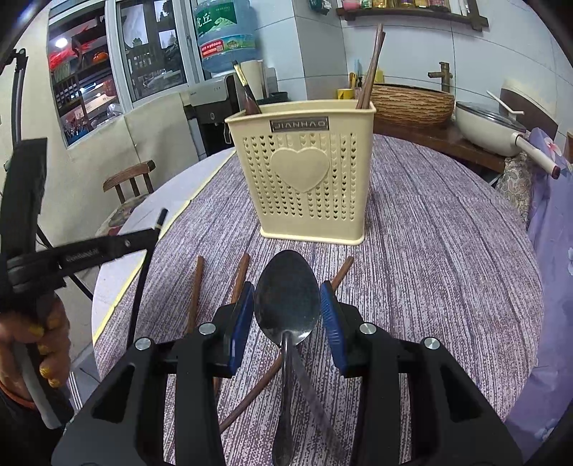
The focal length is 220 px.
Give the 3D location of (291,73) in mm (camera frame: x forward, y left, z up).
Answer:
(780, -18, 684)

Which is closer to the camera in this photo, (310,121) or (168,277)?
(310,121)

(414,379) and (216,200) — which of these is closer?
(414,379)

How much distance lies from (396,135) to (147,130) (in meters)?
1.027

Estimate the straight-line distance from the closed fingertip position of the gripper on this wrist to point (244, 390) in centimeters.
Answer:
10.1

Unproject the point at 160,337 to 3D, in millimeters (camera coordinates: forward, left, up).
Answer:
(186, 134, -112)

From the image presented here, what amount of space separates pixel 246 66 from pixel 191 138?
498mm

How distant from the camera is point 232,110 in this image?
2.474 ft

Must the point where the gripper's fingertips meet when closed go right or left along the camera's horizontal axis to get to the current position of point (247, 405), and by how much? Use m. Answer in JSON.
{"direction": "left", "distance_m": 0.033}

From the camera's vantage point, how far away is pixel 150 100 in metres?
0.759

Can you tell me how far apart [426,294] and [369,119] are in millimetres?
174

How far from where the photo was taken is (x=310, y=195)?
0.227m

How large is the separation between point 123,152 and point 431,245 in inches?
43.25

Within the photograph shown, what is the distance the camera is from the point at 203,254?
0.278m

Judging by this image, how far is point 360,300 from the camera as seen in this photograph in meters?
0.196

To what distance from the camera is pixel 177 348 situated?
0.215 ft

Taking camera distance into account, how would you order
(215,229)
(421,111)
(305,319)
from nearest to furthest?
(305,319) → (215,229) → (421,111)

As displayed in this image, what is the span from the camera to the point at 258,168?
0.220 m

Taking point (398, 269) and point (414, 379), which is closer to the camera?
point (414, 379)

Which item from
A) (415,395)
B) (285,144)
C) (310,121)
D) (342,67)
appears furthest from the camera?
(342,67)

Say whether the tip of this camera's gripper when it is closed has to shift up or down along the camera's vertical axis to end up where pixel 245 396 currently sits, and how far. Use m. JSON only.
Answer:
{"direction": "down", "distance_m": 0.097}

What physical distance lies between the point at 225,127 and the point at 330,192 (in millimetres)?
841

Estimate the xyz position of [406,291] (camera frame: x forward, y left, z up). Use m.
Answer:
(0.193, -0.120, -0.060)

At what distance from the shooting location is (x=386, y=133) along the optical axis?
2.067 ft

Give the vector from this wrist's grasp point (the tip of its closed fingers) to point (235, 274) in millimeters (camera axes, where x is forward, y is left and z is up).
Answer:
(116, 61, -12)

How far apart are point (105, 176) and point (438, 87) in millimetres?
1574

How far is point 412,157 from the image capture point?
0.428m
